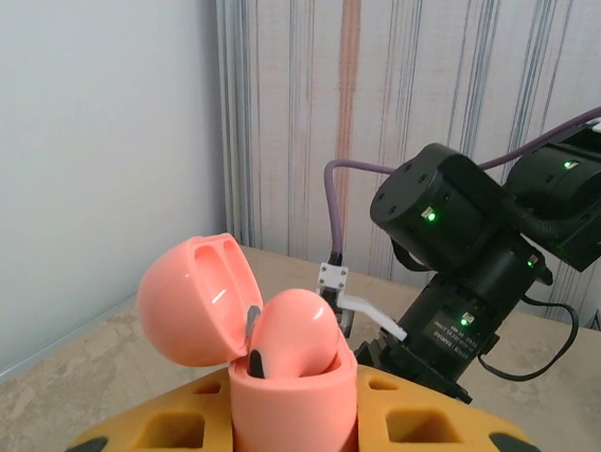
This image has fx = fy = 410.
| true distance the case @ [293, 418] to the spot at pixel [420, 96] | 29 inches |
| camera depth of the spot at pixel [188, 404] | 3 inches |
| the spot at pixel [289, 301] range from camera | 3 inches |
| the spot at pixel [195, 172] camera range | 36 inches |
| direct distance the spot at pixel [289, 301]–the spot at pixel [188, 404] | 1 inch |
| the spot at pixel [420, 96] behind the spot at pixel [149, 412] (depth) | 26 inches |
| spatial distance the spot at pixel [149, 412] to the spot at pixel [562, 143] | 13 inches |
